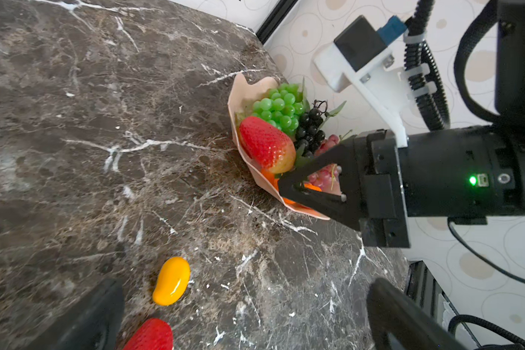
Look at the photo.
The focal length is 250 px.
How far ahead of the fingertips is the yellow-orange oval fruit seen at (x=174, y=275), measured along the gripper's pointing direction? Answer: 9.2 cm
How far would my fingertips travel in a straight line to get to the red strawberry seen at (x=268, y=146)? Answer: 14.3 cm
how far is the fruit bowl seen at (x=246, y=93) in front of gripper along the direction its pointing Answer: 35.7 cm
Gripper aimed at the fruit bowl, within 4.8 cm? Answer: Yes
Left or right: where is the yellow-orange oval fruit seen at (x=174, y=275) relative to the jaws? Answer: Left
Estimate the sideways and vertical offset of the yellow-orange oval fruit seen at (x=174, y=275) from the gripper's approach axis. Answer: Left: 6.1 cm / down: 10.6 cm
